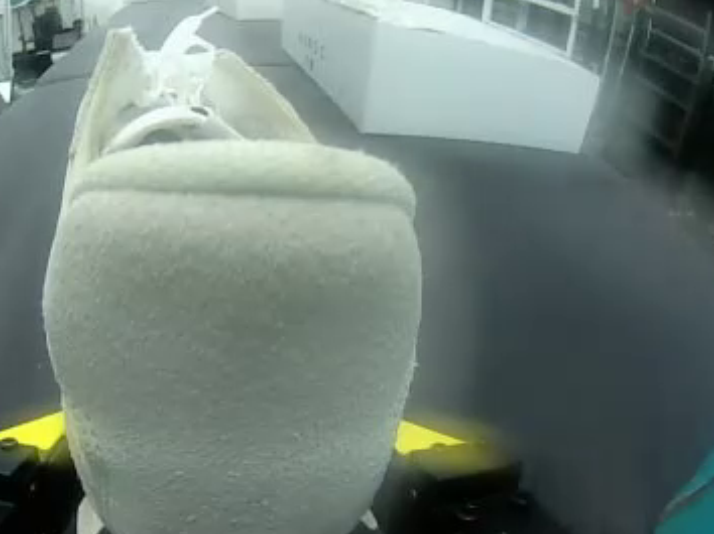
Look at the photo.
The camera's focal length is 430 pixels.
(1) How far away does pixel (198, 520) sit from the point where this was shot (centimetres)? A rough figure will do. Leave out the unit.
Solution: 7
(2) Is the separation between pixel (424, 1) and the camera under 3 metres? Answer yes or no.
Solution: no
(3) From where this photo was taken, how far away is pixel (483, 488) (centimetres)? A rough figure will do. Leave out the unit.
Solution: 8
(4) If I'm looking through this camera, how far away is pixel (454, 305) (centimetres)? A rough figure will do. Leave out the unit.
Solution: 21
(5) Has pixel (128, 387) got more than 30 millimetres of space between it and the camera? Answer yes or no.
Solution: yes
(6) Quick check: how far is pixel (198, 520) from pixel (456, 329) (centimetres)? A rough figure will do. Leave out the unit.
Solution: 15
